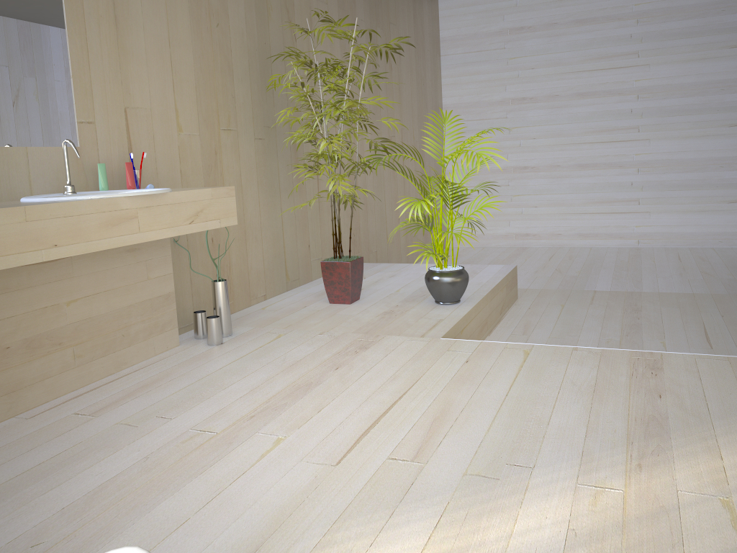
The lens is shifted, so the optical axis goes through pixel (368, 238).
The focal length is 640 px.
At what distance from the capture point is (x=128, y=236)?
90.5 inches

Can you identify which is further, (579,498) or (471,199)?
(471,199)

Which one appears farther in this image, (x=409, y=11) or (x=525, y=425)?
(x=409, y=11)

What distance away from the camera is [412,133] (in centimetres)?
678

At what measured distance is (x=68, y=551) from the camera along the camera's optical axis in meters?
1.46

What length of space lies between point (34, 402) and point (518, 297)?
357 centimetres

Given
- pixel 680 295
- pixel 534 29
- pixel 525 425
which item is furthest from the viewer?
pixel 534 29

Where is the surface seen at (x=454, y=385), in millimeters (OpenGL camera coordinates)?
(323, -553, -2393)

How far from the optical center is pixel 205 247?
11.7ft

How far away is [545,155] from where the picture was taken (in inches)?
293

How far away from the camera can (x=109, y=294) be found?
2731mm

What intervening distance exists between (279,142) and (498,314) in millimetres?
1868

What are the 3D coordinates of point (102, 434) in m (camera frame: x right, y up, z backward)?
(-0.88, -0.65, -2.12)

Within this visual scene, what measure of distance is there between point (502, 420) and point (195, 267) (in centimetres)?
202

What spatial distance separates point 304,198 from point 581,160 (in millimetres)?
4000

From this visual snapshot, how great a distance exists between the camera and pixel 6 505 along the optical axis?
1689 mm

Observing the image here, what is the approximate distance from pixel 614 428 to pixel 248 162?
2.71 metres

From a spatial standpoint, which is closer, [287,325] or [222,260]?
[287,325]

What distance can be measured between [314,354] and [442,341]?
1.96 ft

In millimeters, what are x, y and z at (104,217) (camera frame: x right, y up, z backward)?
(-911, 70, -2194)

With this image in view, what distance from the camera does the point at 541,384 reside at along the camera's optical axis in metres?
2.35

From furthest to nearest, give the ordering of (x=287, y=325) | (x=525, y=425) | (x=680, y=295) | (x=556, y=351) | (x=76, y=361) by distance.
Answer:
(x=680, y=295) → (x=287, y=325) → (x=556, y=351) → (x=76, y=361) → (x=525, y=425)

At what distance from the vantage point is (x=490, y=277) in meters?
4.47
